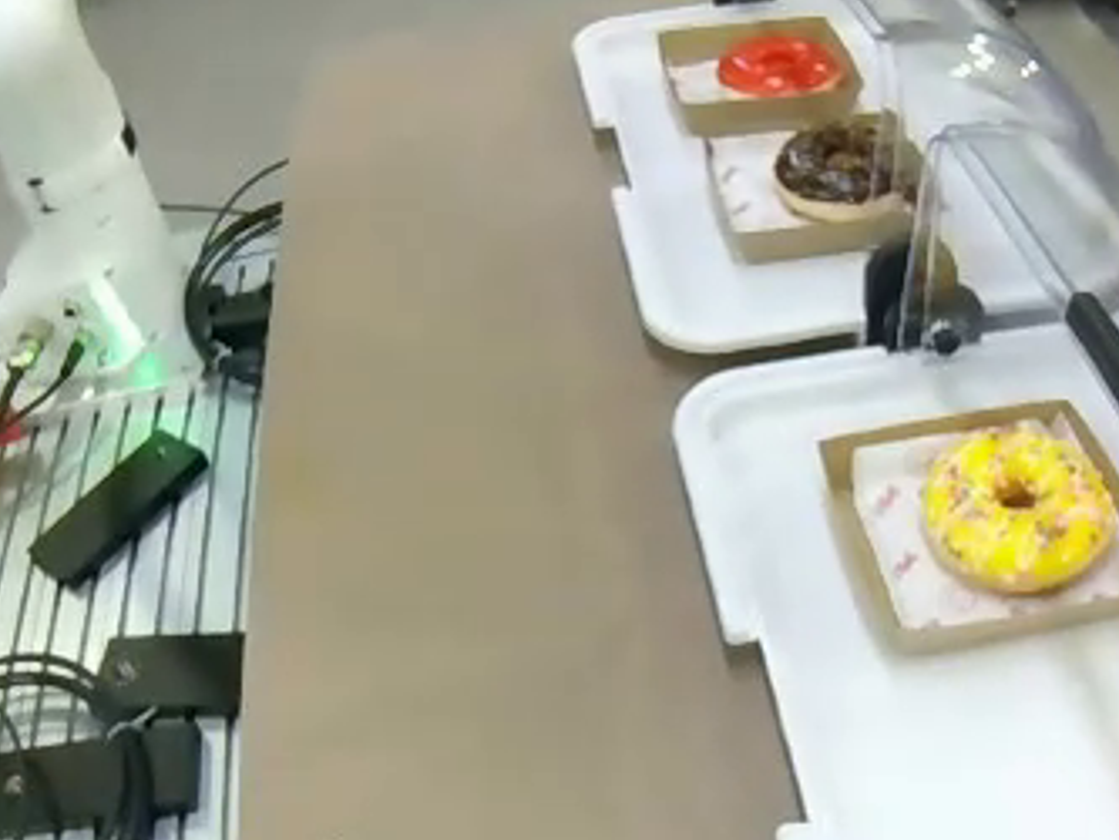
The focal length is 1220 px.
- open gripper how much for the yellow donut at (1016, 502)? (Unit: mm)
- 94 mm.
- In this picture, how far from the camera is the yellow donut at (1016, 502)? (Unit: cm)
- 59.8 cm.
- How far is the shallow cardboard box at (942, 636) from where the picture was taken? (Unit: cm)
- 55.6 cm.
